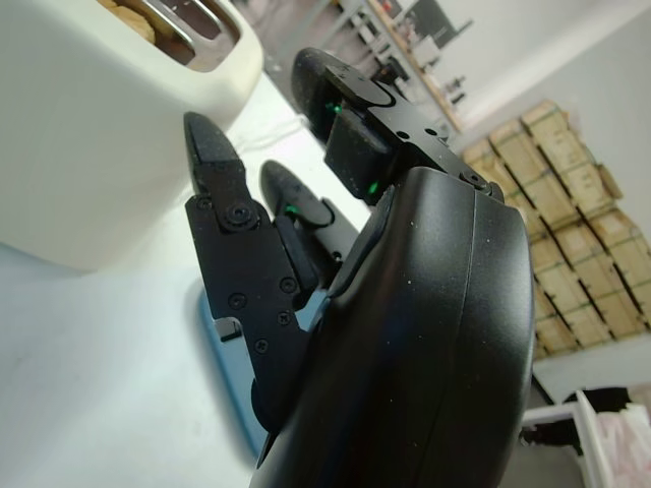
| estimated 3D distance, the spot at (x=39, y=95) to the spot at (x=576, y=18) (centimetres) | 318.7 |
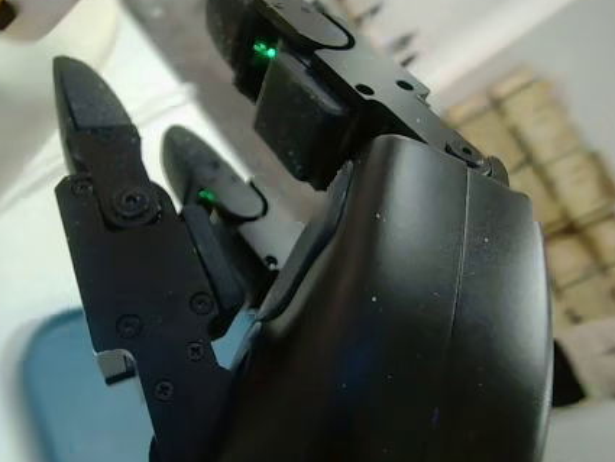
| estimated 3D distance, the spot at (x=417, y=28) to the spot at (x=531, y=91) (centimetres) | 78.1 |
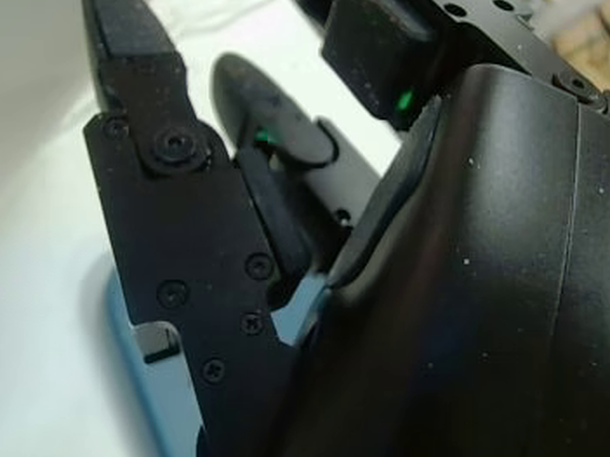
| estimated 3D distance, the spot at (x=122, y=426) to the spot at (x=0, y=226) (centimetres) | 9.9 |
